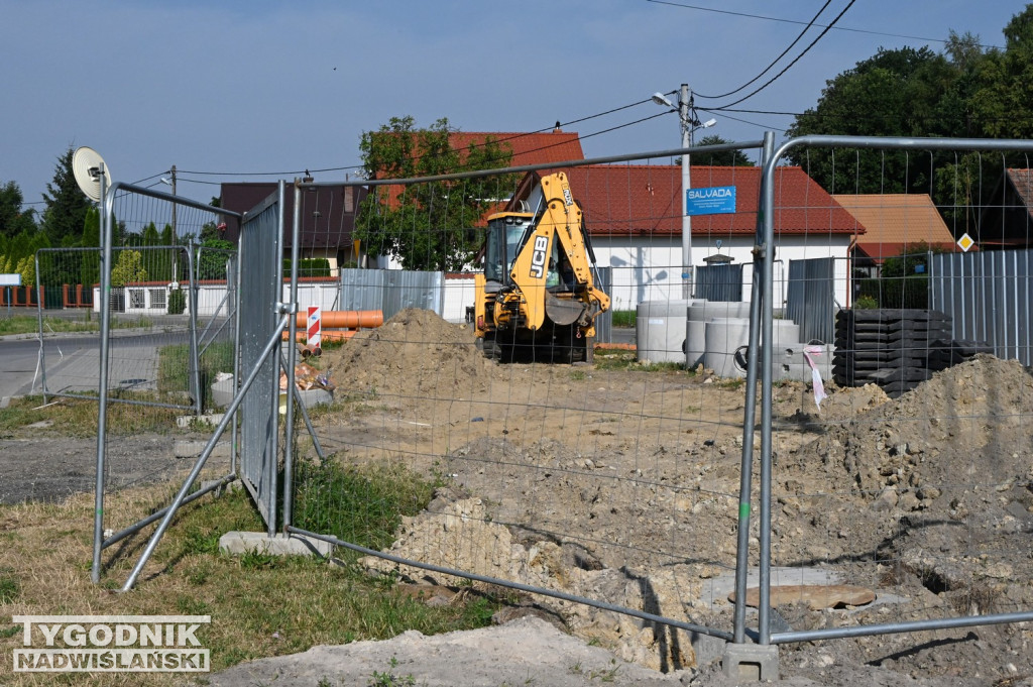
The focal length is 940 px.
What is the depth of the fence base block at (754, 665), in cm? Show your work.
Edges: (721, 662), (778, 662)
Actual span ~ 22.4 cm
Span in the image = 778 - 721 = 57 px
Distance = focal length * actual span / span in the image = 940 * 22.4 / 57 = 369.4 cm
